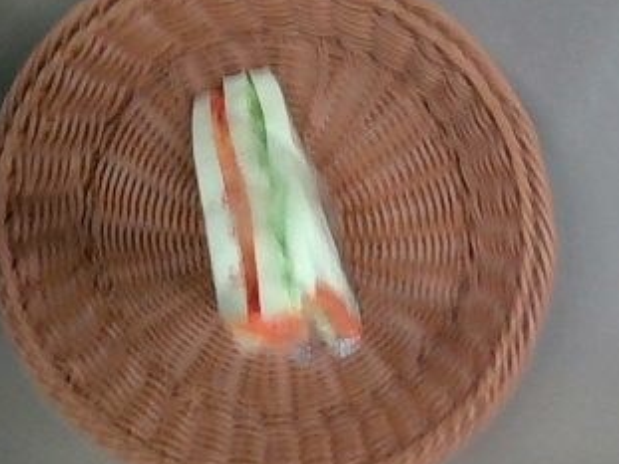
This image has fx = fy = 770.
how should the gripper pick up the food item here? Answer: Grip it gently across its narrow width so the soft bread and filling don't get squashed.
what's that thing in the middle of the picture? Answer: It looks like a packaged sandwich with white bread and red and green layers.
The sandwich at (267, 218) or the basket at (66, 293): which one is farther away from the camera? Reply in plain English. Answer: Of the sandwich at (267, 218) and the basket at (66, 293), the one with the larger depth is the basket.
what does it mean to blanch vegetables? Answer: Boil briefly, then cool in ice water.
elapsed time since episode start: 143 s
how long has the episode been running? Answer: It has been running for 143 seconds.
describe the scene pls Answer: A round brown woven basket fills most of the view, sitting on a plain grey surface. Inside it is what looks like a wrapped white-bread sandwich with orange-red and green layers. The image is a bit blurry.
